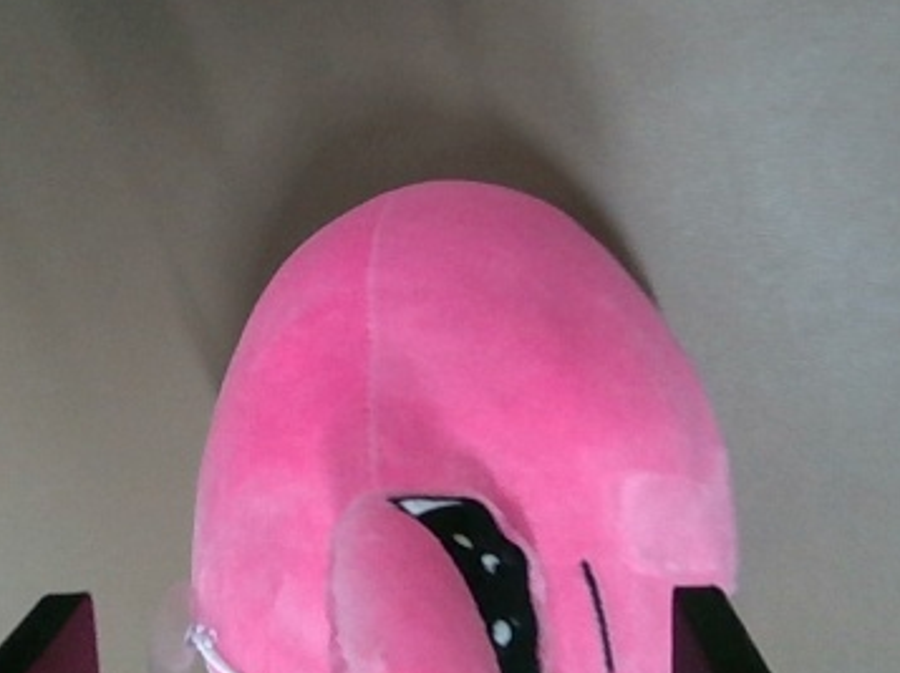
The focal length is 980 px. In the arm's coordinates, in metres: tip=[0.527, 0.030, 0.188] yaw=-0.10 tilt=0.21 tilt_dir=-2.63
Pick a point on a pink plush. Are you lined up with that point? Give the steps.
Pink plush: pixel (462, 487)
Going straight down, the gripper lands at: (425, 501)
Error right in the image ≈ 0.004 m
Error up in the image ≈ -0.008 m
Image right, in the arm's axes = (cos(yaw), sin(yaw)) = (cos(-0.10), sin(-0.10)) = (0.995, -0.100)
Image up, in the arm's axes = (-sin(yaw), cos(yaw)) = (0.100, 0.995)
Move = error right * image right + error up * image up = 0.004 * (0.995, -0.100) + (-0.008) * (0.100, 0.995) = (0.003, -0.008) m
Goal = tip + move = (0.527, 0.030) + (0.003, -0.008) = (0.530, 0.022) m
Length of the move = sqrt(0.003^2 + (-0.008)^2) = 0.009 m
Lined up (within 0.02 m)? 0.009 < 0.02, so yes
